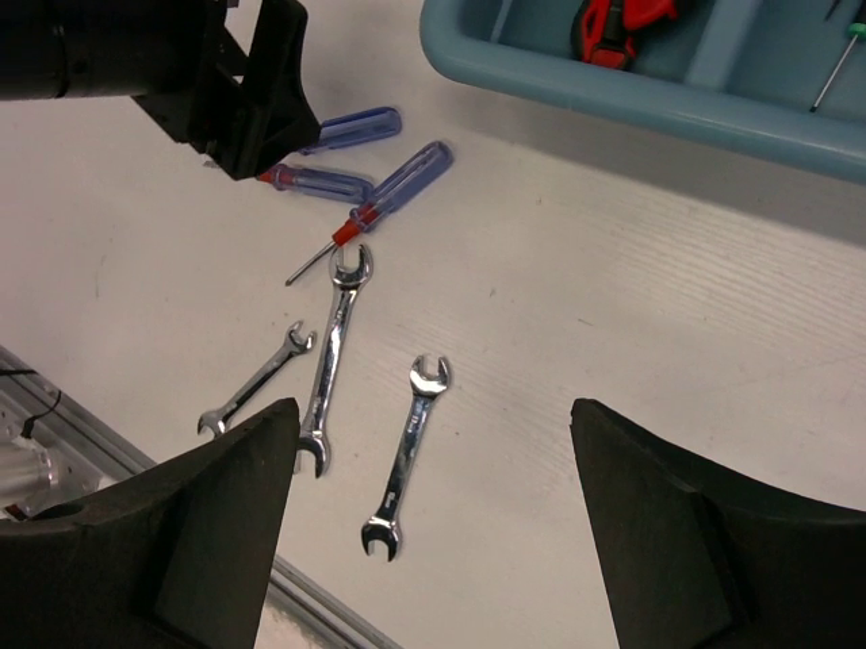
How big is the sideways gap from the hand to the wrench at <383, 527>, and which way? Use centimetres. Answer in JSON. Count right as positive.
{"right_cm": -3.8}
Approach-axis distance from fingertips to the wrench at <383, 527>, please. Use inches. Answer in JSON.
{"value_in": 2.6}
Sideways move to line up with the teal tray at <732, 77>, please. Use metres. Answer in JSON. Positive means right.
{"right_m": 0.142}
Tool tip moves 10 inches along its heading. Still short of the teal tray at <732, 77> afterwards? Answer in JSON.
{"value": false}
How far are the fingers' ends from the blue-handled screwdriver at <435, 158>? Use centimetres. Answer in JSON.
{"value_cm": 23.9}
